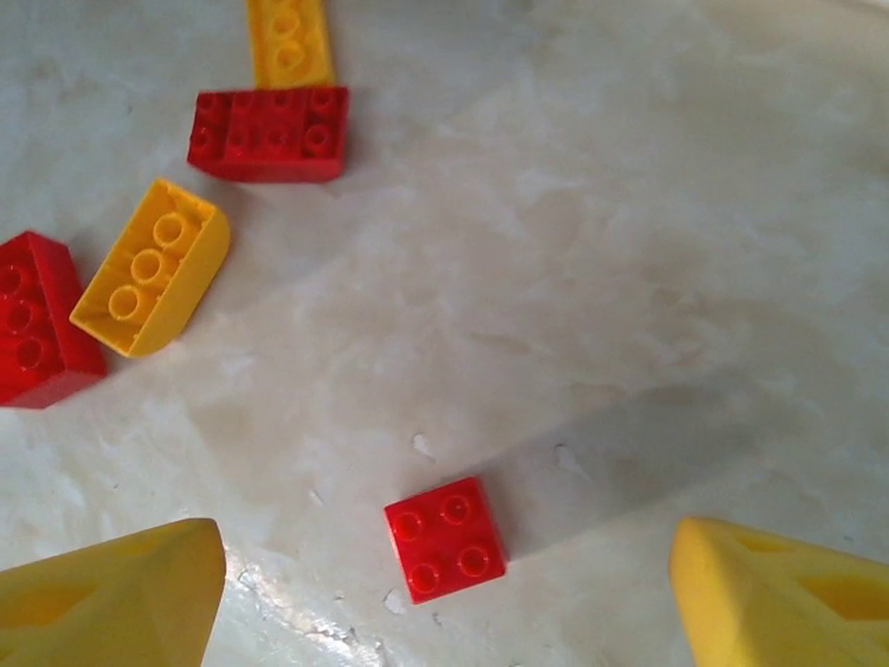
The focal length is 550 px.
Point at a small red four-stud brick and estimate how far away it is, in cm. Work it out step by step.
Position in the image: (446, 538)
Opposite edges: (396, 556), (495, 523)
Size in pixels = sqrt((495 - 396)^2 + (556 - 523)^2) = 104 px
Physical size: about 3.3 cm
Distance = focal length * physical size / size in pixels = 550 * 3.3 / 104 = 17.5 cm
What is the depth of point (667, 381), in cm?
18.8
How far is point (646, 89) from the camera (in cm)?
20.9
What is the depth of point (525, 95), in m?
0.22
